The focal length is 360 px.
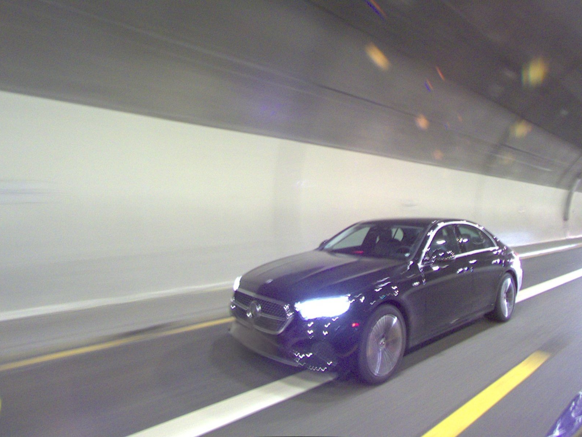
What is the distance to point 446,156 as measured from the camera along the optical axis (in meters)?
12.1

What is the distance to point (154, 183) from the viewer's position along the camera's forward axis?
6439mm

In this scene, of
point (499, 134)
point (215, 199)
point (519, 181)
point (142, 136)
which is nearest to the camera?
point (142, 136)

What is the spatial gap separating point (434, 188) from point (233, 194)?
7.76 metres

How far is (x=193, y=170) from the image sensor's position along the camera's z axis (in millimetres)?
6815

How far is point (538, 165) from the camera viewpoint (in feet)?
56.5

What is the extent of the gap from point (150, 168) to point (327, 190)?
14.3 ft

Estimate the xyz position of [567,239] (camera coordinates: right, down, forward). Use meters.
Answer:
(16.01, 1.15, 20.55)

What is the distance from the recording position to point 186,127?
6562mm

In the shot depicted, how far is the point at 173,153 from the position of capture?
21.5 ft

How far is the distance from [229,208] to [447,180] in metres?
8.72

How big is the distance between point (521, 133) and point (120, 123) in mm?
14690

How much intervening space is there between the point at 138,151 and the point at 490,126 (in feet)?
38.7

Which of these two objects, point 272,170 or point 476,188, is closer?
point 272,170

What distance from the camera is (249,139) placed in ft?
24.3

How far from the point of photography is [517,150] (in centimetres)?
1493

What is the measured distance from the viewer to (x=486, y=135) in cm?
1283

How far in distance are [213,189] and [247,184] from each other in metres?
0.78

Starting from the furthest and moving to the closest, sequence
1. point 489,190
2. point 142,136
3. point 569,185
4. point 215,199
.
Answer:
point 569,185 > point 489,190 > point 215,199 > point 142,136

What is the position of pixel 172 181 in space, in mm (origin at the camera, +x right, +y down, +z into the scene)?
(-2163, -642, 6647)

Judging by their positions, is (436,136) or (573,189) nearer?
(436,136)

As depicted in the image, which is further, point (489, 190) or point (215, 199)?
point (489, 190)

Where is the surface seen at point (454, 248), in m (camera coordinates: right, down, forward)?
(1.83, 0.32, 3.99)
